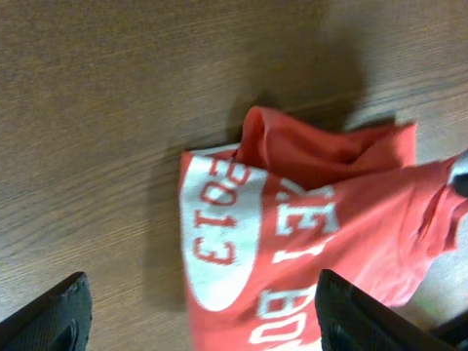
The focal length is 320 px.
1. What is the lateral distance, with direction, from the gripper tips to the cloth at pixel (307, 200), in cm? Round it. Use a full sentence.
The left/right gap between the gripper fingers and the cloth at pixel (307, 200) measures 7 centimeters to the right.
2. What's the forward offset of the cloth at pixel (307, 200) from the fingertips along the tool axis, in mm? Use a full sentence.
Ignoring sideways offset, the cloth at pixel (307, 200) is ahead of the fingertips along the gripper's axis by 120 millimeters.
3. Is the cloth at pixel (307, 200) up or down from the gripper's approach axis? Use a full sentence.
In the tool frame, pointing straight at the cloth at pixel (307, 200) requires the gripper to move down.
